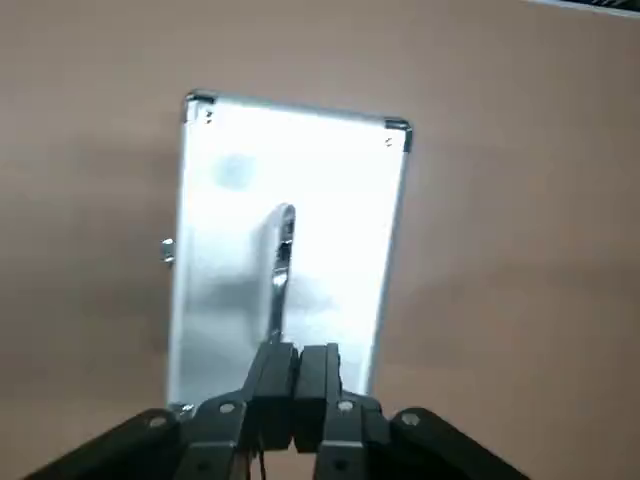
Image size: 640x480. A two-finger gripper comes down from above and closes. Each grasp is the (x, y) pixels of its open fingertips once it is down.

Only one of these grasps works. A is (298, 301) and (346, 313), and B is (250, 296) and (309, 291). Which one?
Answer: B

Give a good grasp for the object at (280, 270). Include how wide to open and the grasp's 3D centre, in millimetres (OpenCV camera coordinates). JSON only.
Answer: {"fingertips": [[250, 288], [307, 291]], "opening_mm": 43, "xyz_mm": [-34, 35, 297]}

